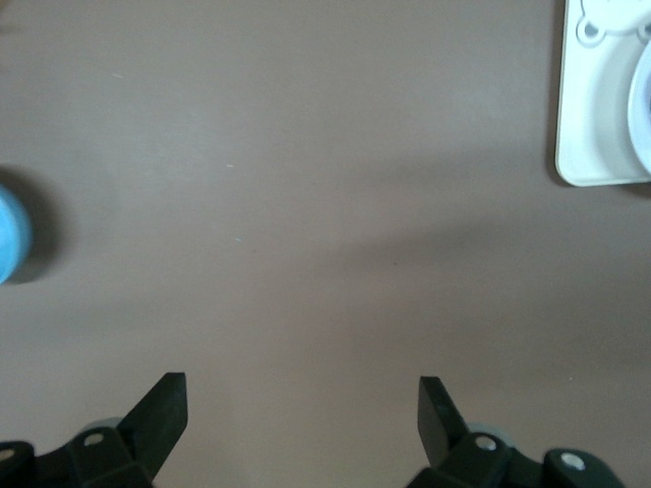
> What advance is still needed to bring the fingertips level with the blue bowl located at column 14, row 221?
244mm
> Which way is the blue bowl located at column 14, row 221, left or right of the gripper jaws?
Left
